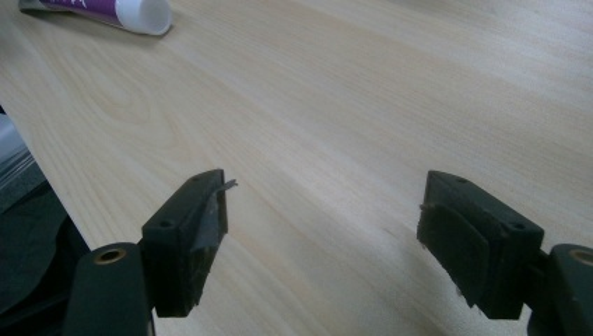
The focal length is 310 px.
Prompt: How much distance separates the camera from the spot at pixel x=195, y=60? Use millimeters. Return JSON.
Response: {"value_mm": 201}

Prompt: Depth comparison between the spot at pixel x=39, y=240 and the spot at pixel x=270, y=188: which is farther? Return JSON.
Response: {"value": "spot at pixel x=39, y=240"}

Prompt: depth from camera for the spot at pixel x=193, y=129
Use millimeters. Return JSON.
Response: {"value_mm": 173}

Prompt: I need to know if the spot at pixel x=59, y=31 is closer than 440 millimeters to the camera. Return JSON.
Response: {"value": true}

